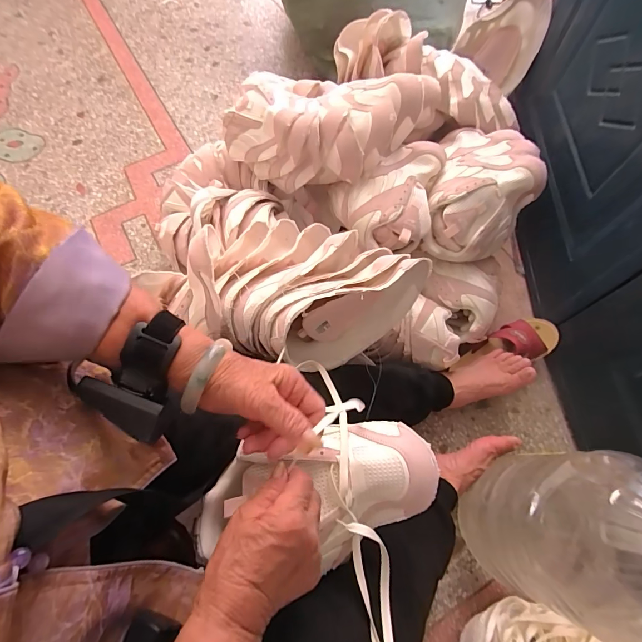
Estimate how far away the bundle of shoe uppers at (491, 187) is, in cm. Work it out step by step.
Endpoints: (472, 129), (472, 261)
Real size: about 24.2 cm
Apparent size = 261 - 129 = 132 px
Focal length: about 360 px
Depth = focal length * real size / apparent size = 360 * 24.2 / 132 = 66.0 cm
